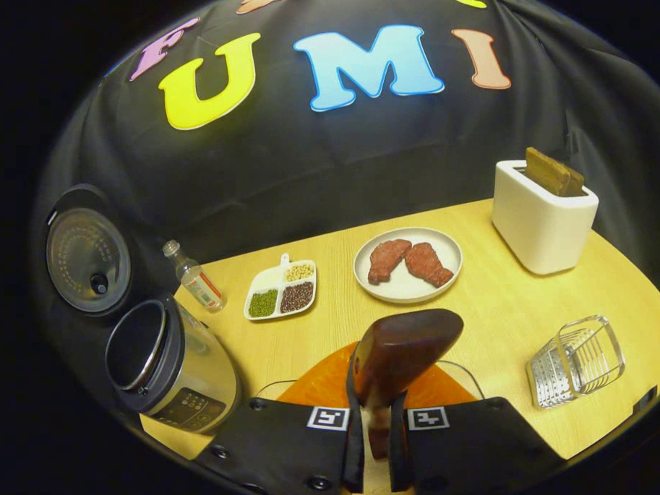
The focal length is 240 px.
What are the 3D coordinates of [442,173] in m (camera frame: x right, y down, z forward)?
(0.342, -0.267, 0.623)

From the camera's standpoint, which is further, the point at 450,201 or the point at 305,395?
the point at 450,201

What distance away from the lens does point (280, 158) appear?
579 mm

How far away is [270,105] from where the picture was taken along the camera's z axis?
490 mm

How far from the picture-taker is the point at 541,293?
25.5 centimetres

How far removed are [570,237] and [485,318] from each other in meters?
0.210

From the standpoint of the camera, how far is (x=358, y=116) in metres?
0.524

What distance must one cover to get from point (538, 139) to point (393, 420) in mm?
1021

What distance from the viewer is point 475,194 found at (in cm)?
66.7

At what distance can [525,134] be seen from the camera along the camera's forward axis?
20.39 inches

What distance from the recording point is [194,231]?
2.193 ft

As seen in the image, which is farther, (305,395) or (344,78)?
(344,78)

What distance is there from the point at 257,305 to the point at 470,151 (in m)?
0.779

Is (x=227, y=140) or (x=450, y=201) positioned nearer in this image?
(x=227, y=140)

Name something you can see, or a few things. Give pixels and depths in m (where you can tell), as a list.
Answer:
- cooker (164, 366)
- wooden table (519, 309): 0.255 m
- white toaster (542, 214): 0.228 m
- wooden spoon (404, 344): 0.063 m
- wire chopstick holder (577, 359)
- small bottle (196, 277): 0.439 m

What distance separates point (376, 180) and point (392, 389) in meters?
0.635

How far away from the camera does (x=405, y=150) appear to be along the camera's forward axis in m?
0.581

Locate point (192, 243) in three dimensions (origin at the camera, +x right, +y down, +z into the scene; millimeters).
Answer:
(-477, -17, 689)
